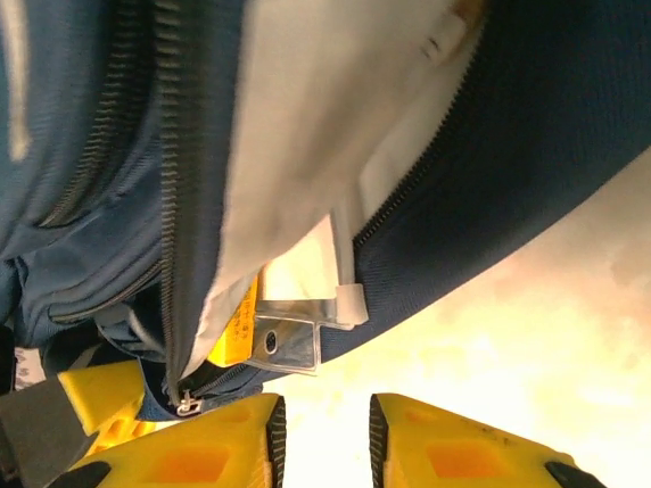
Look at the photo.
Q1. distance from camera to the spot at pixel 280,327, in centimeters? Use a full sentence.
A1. From the viewpoint of this photo, the spot at pixel 280,327 is 15.8 centimeters away.

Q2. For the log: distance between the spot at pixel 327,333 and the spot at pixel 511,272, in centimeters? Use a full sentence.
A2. The spot at pixel 327,333 and the spot at pixel 511,272 are 5.9 centimeters apart.

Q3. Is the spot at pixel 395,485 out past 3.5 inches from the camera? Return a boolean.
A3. False

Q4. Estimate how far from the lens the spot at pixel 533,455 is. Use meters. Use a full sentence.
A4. The spot at pixel 533,455 sits 0.064 meters from the camera.

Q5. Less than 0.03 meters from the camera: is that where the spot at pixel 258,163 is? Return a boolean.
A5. False

